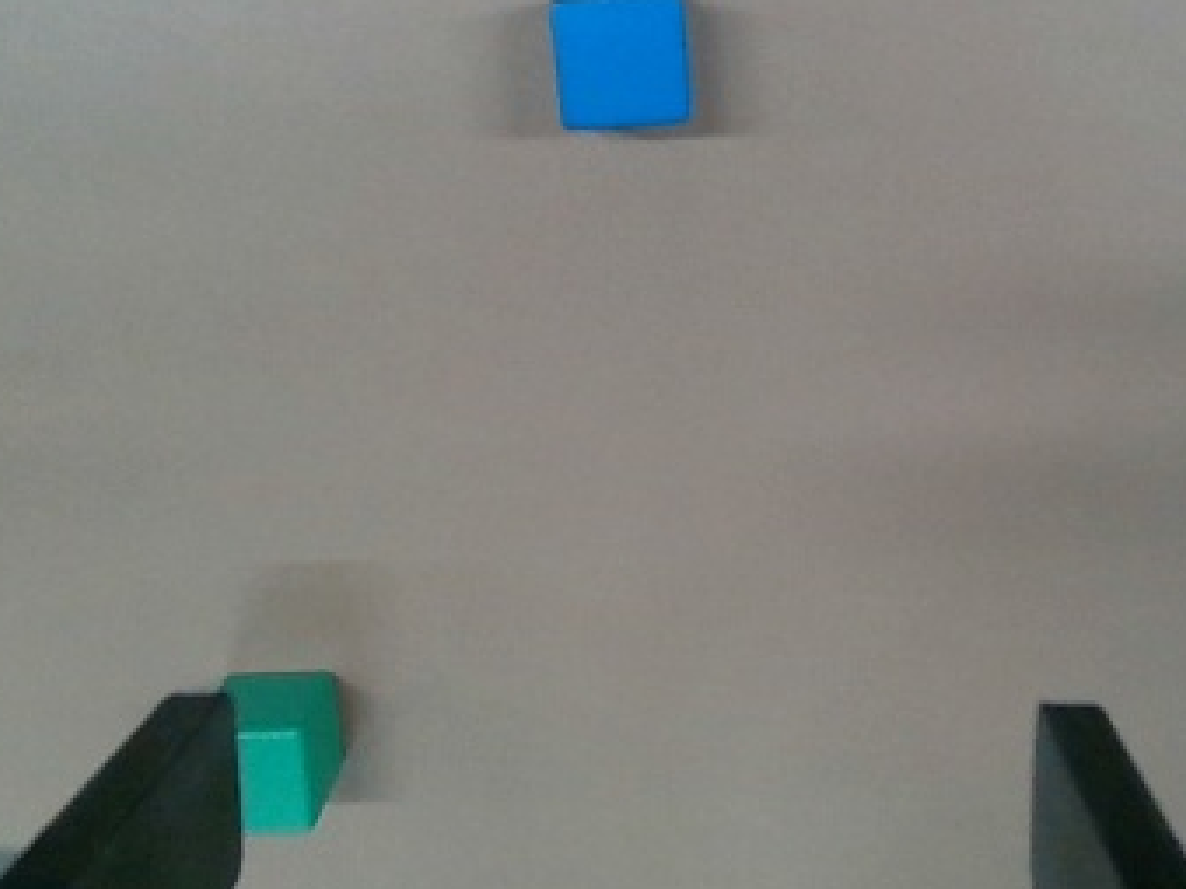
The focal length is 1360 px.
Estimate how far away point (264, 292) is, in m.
0.579
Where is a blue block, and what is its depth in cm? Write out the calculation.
Position in the image: (617, 43)
Endpoints: (557, 66), (686, 56)
Span in the image = sqrt((686 - 557)**2 + (66 - 56)**2) = 129 px
Actual span ~ 4.9 cm
Depth = focal length * actual span / span in the image = 1360 * 4.9 / 129 = 51.7 cm
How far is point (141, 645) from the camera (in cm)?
61.0
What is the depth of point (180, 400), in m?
0.587
